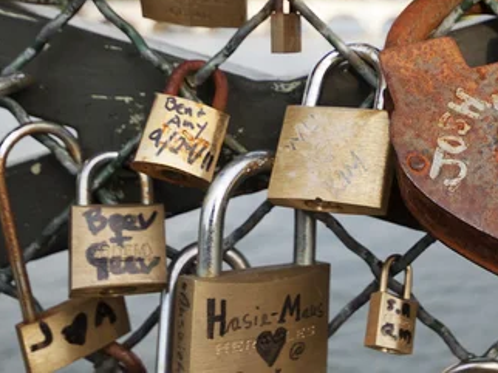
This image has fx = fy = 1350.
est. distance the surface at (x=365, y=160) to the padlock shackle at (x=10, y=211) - 145 mm.
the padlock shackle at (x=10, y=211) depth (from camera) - 479 mm.
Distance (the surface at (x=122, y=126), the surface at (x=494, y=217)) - 173 mm.
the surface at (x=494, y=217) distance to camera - 392 mm.
